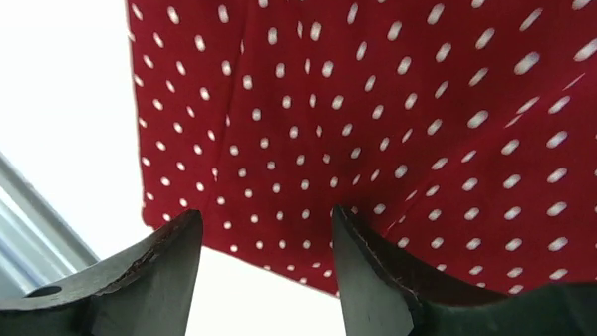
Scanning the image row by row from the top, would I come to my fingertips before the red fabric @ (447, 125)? no
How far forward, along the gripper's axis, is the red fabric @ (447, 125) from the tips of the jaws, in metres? 0.006
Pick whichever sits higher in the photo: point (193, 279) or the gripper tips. the gripper tips
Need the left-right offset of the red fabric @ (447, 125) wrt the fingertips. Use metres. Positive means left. -0.057
